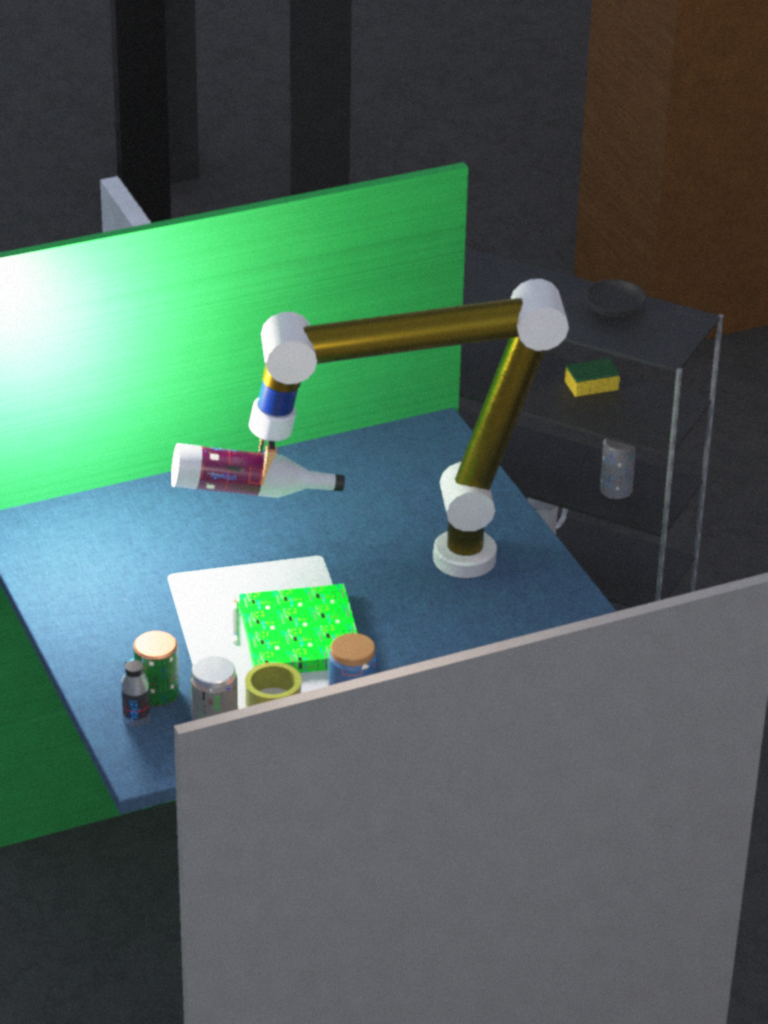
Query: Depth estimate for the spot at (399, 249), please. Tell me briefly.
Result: Its depth is about 17.2 ft.
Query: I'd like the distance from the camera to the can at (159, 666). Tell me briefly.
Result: Approximately 15.4 ft.
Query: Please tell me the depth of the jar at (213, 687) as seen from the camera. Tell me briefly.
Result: Roughly 15.1 ft from the viewpoint.
